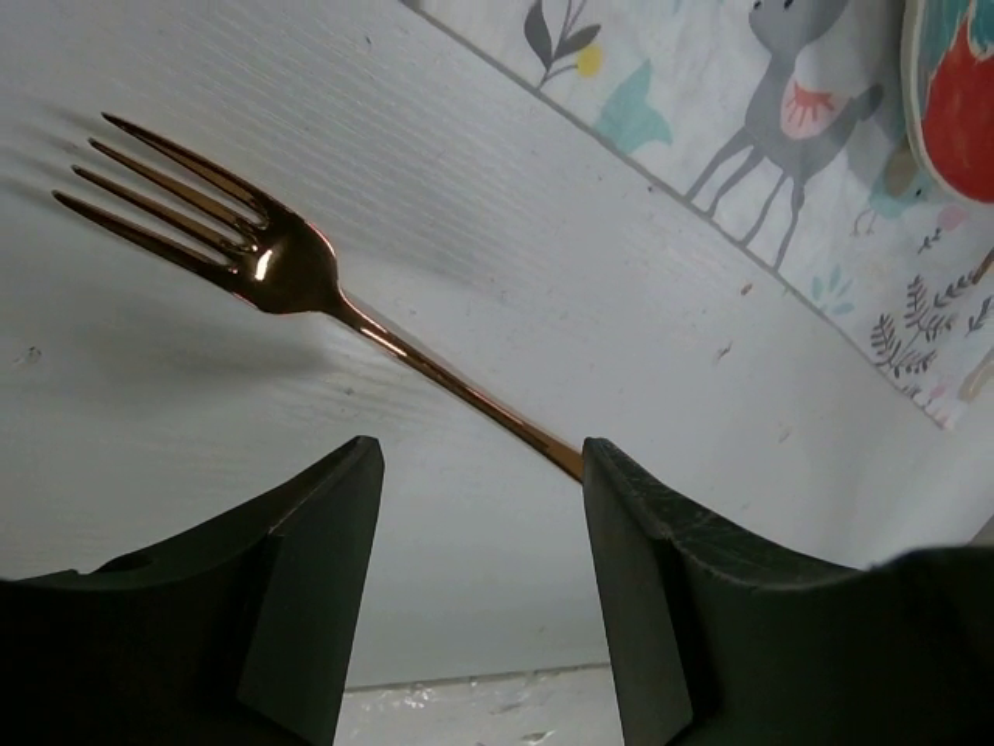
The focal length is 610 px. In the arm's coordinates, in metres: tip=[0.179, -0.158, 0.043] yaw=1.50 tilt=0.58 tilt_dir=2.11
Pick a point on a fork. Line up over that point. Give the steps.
Fork: pixel (281, 264)
Going straight down, the gripper lands at: (420, 377)
Error right in the picture: about -0.032 m
Error up in the picture: about 0.042 m
Picture right, in the arm's axes = (cos(yaw), sin(yaw)) = (cos(1.50), sin(1.50)) = (0.071, 0.997)
Picture up, in the arm's axes = (-sin(yaw), cos(yaw)) = (-0.997, 0.071)
Move = error right * picture right + error up * picture up = -0.032 * (0.071, 0.997) + 0.042 * (-0.997, 0.071) = (-0.044, -0.029) m
Target = tip + move = (0.179, -0.158) + (-0.044, -0.029) = (0.135, -0.187) m
Distance to move = sqrt((-0.044)^2 + (-0.029)^2) = 0.053 m
Lined up to begin with (within 0.02 m)? 0.053 >= 0.02, so no
